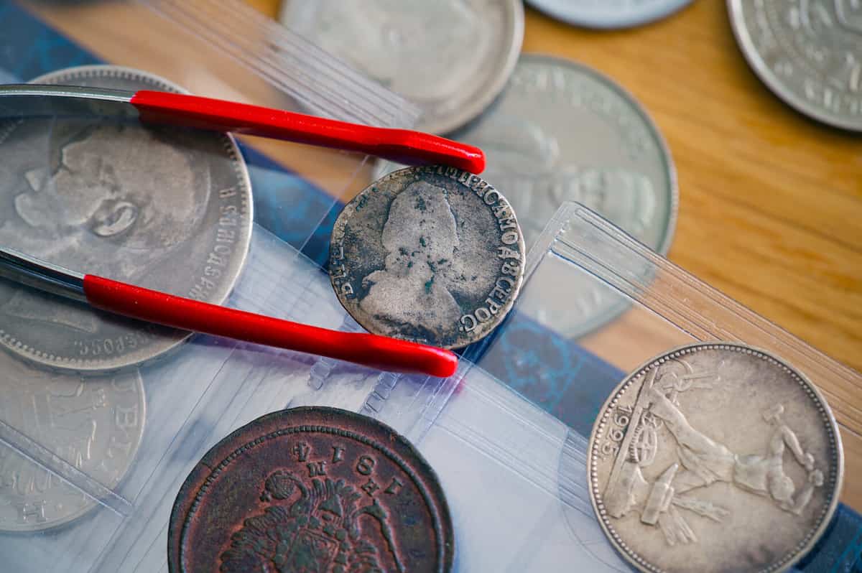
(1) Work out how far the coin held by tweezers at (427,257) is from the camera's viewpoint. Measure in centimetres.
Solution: 11.1 centimeters.
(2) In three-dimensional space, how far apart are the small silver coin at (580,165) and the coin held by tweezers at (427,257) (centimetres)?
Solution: 4.0 centimeters.
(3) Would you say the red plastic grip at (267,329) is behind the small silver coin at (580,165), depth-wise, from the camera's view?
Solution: No.
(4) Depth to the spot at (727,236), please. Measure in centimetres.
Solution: 14.1 centimeters.
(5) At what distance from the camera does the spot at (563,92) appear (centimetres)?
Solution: 14.6 centimeters.
